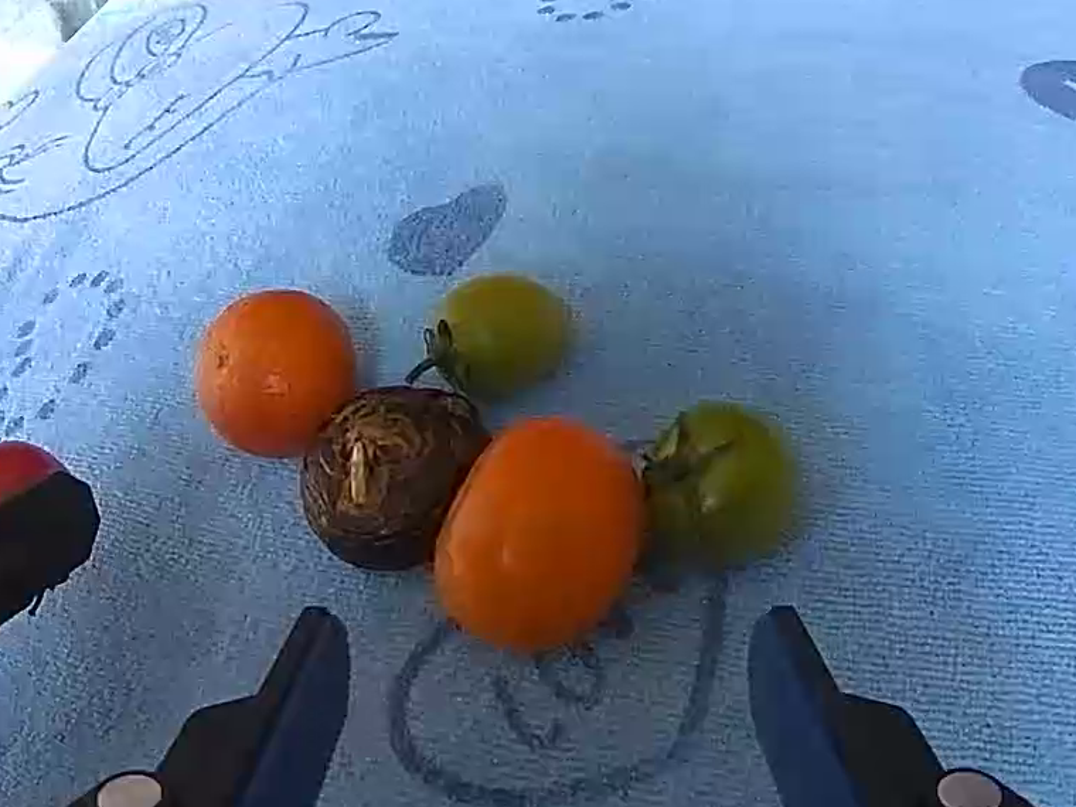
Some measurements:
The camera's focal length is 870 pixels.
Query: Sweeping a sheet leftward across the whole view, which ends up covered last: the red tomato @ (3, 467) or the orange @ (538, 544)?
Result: The red tomato
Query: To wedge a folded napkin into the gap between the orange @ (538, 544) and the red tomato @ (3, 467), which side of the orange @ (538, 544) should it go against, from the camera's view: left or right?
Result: Left
